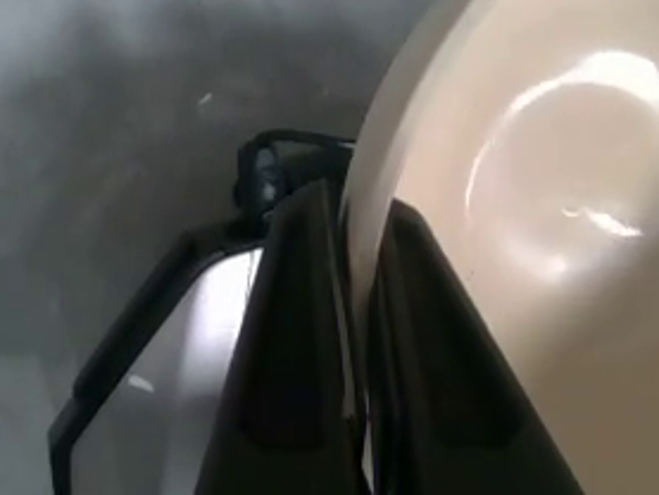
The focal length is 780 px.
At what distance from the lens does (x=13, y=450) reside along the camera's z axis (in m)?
0.676

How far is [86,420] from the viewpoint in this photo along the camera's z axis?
0.448 metres

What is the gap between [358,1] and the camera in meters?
0.634

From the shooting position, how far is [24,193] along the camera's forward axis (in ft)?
1.979

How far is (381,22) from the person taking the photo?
0.646 metres

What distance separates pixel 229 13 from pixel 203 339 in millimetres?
290

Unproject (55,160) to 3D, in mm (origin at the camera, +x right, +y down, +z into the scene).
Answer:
(-215, -68, 603)

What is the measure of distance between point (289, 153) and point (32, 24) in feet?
0.804

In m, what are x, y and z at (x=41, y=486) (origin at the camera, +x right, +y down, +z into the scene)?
(-0.263, 0.218, 0.696)

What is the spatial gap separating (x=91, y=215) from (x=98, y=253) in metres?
0.034

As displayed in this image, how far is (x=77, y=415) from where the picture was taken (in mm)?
451

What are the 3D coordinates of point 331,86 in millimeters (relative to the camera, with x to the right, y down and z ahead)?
(1, -134, 652)

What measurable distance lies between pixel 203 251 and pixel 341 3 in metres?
0.289

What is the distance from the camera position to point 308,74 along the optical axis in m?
0.642

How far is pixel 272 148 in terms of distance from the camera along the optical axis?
1.490ft

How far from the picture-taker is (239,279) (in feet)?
1.414
